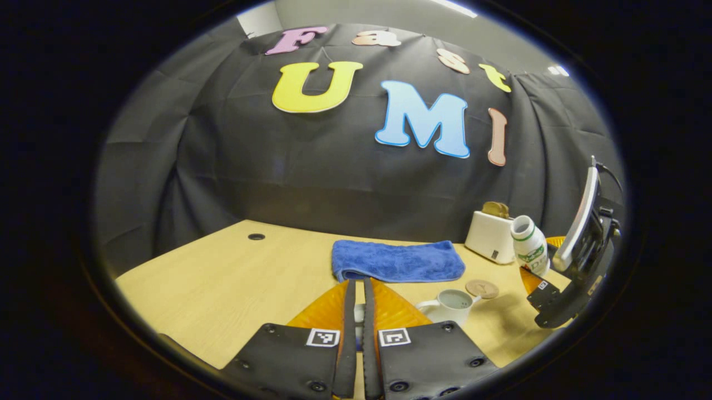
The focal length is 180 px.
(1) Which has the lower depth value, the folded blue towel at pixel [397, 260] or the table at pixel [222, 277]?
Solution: The table.
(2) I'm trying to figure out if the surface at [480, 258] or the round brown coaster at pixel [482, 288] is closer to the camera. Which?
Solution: The round brown coaster at pixel [482, 288].
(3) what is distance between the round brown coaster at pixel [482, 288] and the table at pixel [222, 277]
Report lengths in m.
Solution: 0.582 m.
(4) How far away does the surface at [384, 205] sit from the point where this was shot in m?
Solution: 0.676 m.
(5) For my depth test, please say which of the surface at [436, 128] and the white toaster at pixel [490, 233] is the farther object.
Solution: The surface at [436, 128].
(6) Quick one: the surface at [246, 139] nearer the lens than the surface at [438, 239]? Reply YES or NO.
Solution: YES.
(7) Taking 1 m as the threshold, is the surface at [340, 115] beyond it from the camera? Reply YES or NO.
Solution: NO.
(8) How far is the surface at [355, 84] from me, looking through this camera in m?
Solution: 0.579 m.
